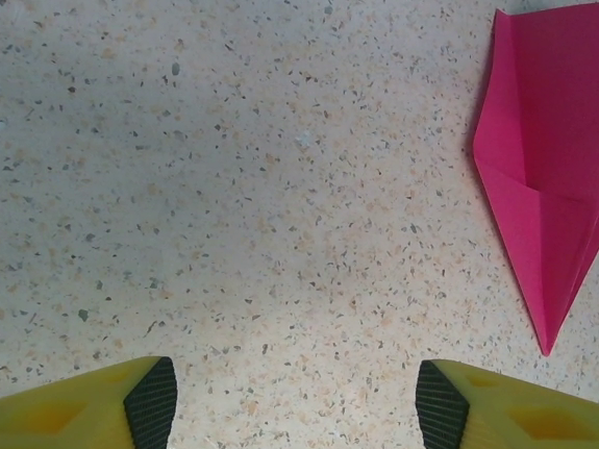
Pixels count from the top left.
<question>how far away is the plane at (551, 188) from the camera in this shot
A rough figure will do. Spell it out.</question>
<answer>nine inches</answer>
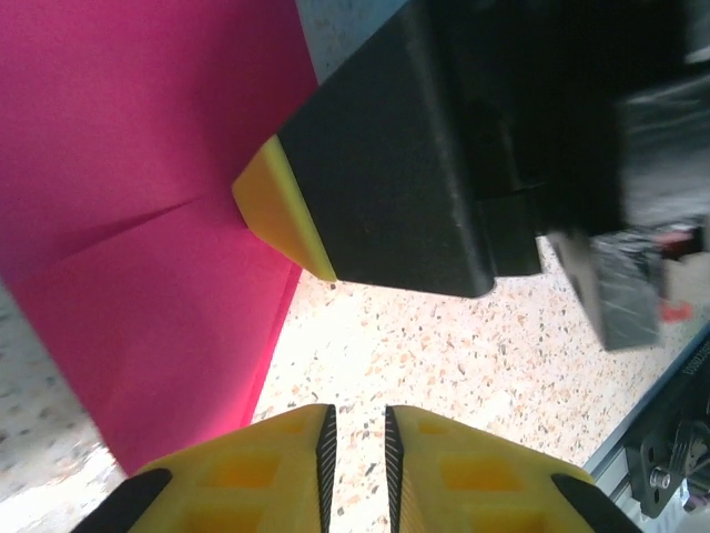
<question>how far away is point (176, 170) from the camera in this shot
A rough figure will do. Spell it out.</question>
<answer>five inches</answer>
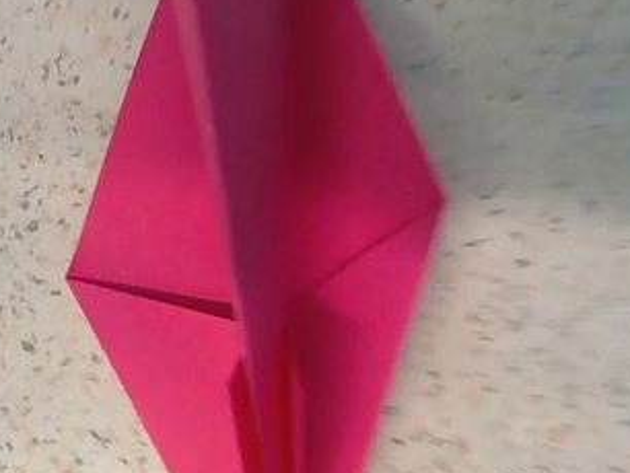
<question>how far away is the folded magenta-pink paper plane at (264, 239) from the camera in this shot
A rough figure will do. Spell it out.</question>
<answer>eight inches</answer>
